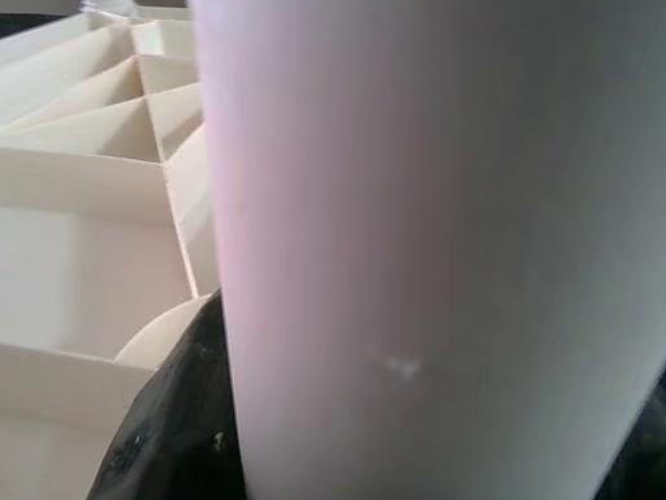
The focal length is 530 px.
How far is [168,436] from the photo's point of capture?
5.9cm

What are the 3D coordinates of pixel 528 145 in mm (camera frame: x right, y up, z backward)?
(17, 9, -46)

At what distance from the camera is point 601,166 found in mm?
47

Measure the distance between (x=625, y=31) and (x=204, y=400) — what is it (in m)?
0.056

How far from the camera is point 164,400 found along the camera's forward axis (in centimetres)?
6.2

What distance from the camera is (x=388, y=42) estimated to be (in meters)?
0.045

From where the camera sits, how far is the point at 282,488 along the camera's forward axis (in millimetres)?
59

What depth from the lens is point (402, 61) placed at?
45 millimetres

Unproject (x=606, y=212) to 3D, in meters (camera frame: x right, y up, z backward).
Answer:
(0.025, 0.003, -0.049)

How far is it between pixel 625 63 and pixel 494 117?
0.012m

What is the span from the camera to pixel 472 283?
0.051 m

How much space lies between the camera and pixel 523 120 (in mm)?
46

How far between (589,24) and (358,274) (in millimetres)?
30

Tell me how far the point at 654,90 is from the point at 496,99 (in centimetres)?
1.4

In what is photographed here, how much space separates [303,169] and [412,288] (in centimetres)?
1.6

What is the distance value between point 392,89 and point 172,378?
0.043m

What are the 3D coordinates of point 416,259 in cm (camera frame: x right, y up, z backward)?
(0.8, -0.1, -5.1)

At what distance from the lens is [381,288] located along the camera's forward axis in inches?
2.08
